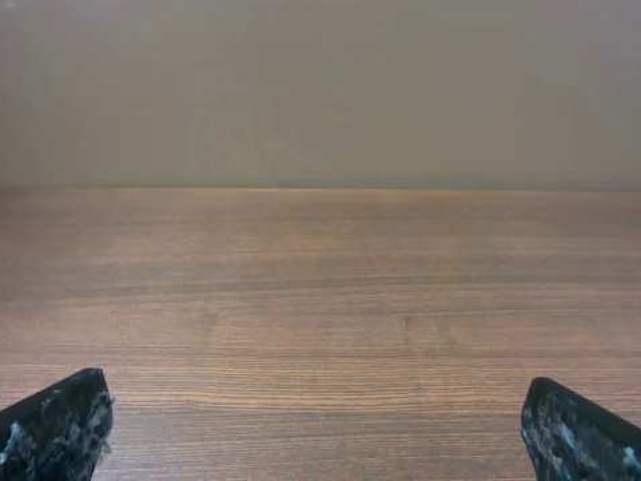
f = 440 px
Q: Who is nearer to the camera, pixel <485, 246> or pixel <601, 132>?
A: pixel <485, 246>
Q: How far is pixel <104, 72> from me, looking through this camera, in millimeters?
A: 561
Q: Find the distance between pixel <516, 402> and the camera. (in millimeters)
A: 301
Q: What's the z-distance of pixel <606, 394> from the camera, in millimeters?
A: 307
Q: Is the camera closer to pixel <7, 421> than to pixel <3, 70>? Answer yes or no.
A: yes
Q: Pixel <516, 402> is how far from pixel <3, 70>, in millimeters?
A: 694
